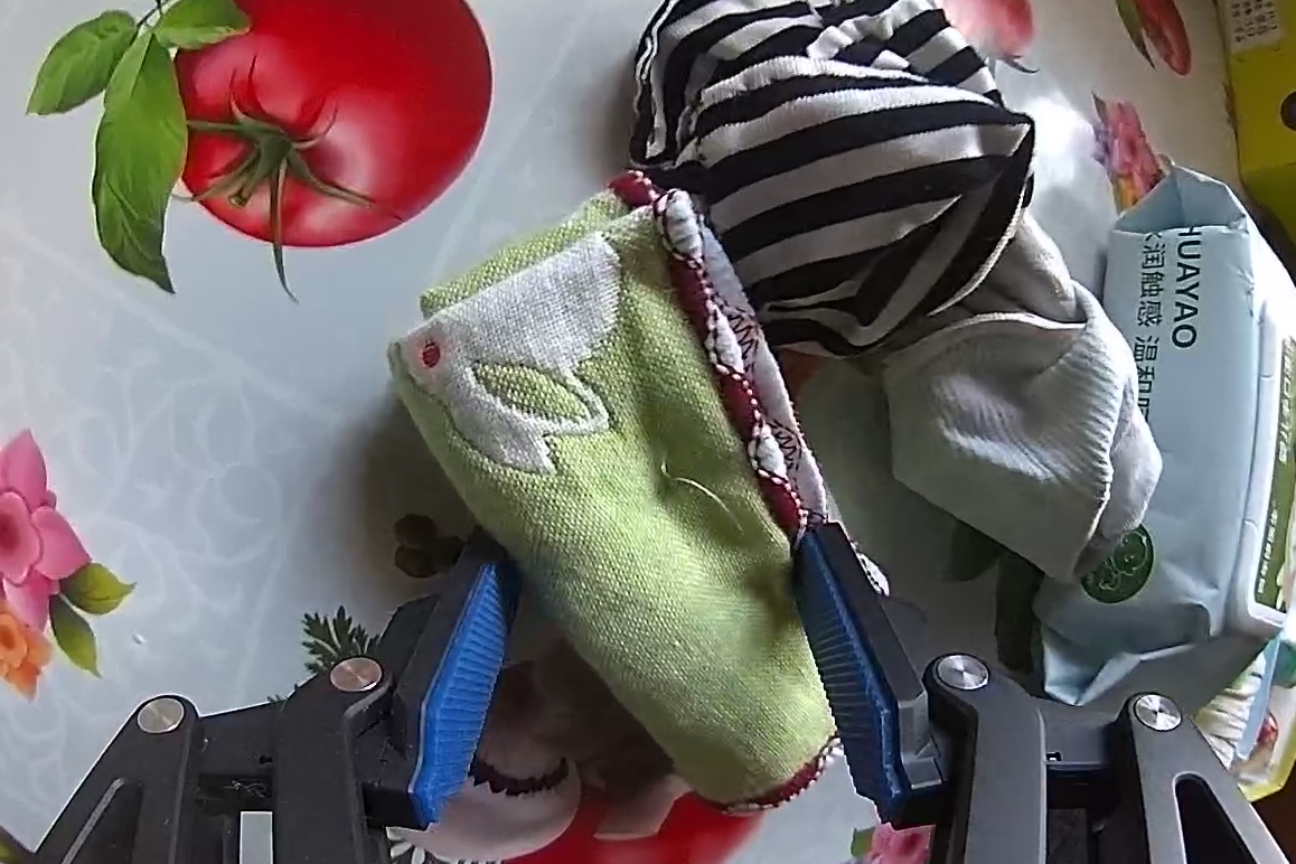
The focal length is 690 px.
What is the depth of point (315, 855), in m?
0.05
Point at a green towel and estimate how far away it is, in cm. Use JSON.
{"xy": [597, 390], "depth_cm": 10.2}
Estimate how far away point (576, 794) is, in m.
0.13
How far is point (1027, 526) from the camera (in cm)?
13.7
